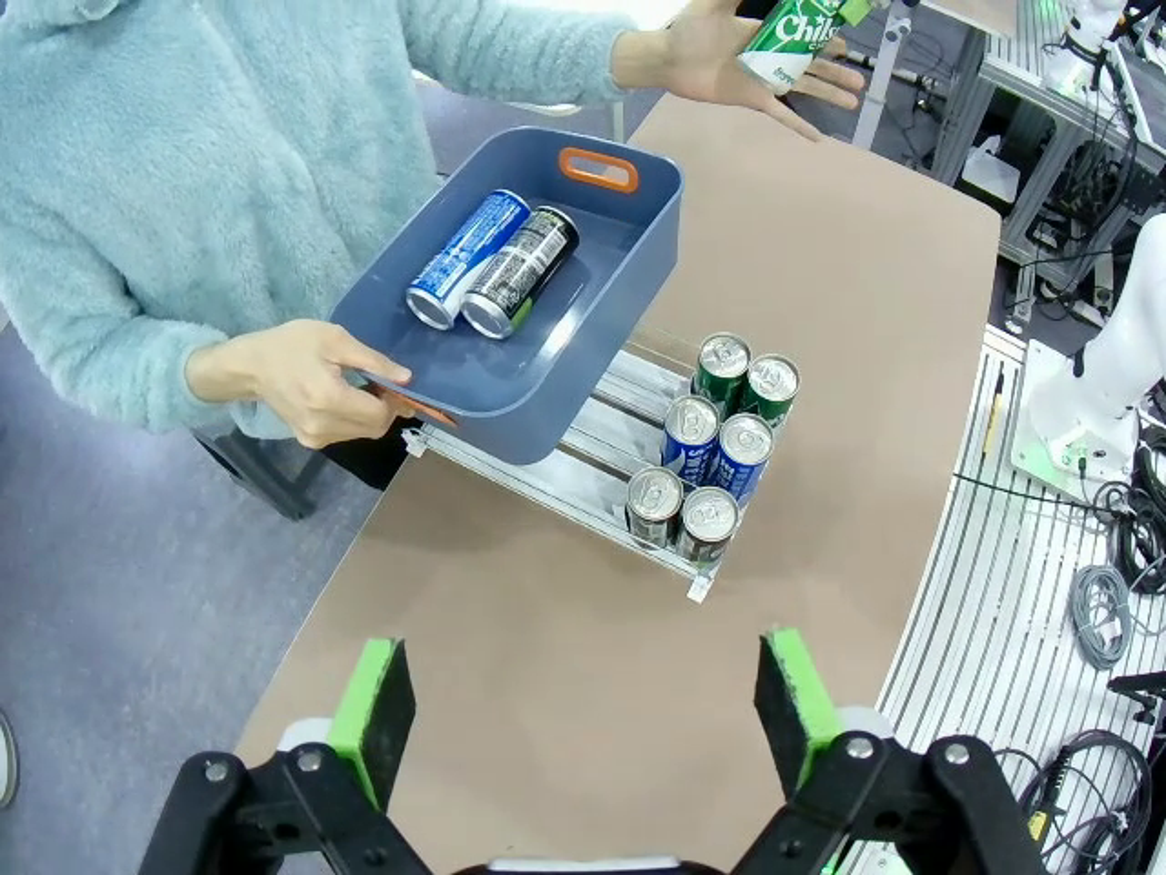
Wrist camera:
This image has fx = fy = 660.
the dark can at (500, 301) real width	48 millimetres
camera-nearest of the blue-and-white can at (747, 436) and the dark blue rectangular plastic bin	the dark blue rectangular plastic bin
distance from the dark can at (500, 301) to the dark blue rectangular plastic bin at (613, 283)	99 millimetres
